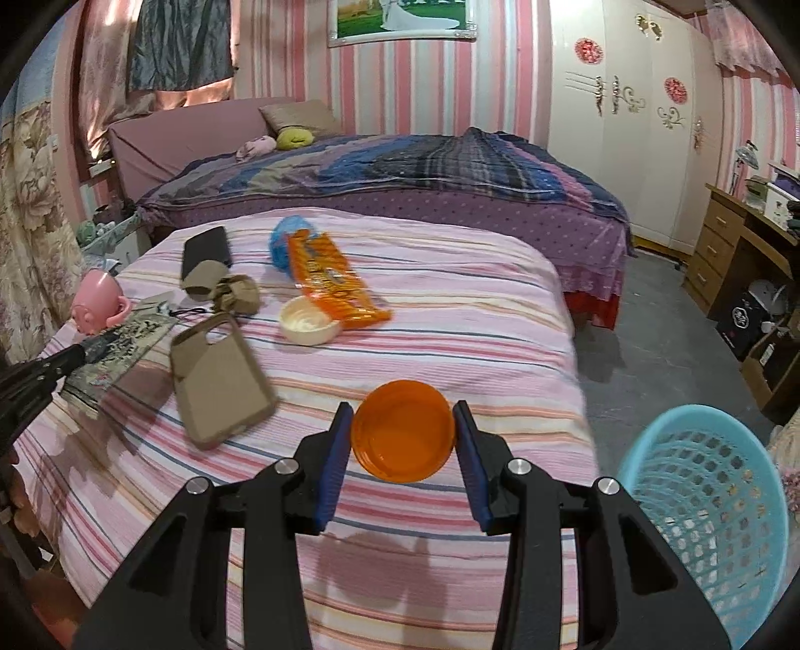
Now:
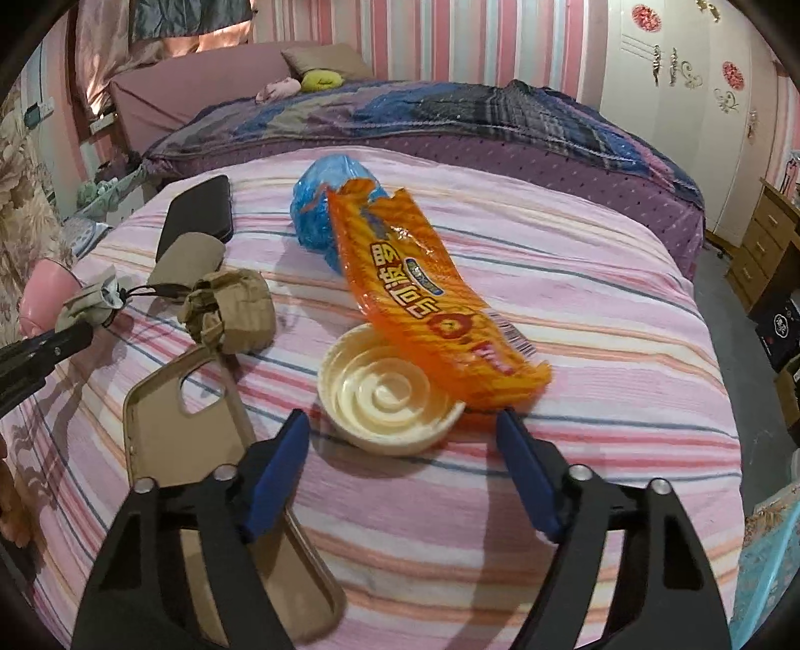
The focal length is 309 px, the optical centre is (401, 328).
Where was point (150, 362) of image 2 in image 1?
[185, 327]
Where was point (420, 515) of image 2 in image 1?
[318, 367]
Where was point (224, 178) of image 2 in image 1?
[222, 228]
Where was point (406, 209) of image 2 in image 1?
[327, 243]
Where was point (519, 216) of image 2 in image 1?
[406, 243]
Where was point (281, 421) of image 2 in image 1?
[262, 340]
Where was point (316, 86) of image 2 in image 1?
[290, 144]
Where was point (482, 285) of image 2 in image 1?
[370, 281]
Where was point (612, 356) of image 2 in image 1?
[438, 305]
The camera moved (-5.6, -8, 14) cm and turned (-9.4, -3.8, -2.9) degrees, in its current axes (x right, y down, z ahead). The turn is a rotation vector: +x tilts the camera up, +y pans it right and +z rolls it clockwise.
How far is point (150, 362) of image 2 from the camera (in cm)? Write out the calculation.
In image 1: (185, 327)
Lens distortion: too large to triangulate
Depth by eye ~ 14.7 cm
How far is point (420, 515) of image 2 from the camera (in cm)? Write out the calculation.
In image 1: (318, 367)
Lens distortion: too large to triangulate
Depth by eye ~ 9.9 cm
